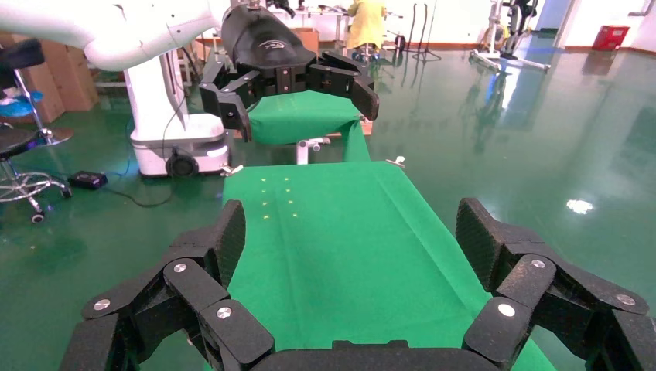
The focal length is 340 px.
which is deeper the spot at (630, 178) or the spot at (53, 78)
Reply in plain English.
Looks like the spot at (53, 78).
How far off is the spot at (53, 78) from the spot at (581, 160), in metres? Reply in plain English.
Straight line: 4.49 m.
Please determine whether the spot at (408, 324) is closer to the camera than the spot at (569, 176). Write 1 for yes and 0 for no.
1
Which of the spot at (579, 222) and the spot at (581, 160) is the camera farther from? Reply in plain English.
The farther one is the spot at (581, 160).
